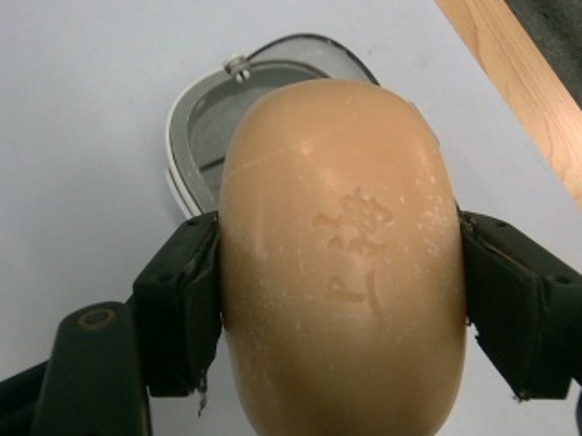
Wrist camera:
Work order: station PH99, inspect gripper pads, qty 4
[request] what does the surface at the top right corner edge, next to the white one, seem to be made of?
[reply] It looks like light wood.
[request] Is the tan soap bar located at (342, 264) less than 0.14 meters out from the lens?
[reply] yes
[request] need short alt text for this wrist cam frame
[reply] Gripper holding a tan, soap-like bar
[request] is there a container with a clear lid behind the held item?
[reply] Yes, partly hidden behind it.
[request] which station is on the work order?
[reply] PH99
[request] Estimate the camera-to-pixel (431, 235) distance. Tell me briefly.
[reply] Around 0.08 meters.
